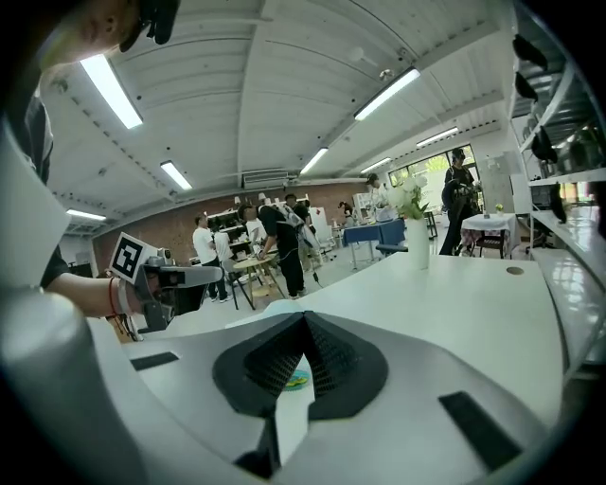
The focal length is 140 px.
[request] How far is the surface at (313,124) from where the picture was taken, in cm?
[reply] 229.5 cm
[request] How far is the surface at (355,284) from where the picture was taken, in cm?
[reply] 46.9 cm
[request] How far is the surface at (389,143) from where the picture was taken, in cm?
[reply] 318.0 cm
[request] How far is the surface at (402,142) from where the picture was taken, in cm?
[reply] 292.0 cm
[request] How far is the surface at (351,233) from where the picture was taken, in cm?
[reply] 242.2 cm
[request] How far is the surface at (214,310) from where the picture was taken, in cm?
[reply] 209.8 cm
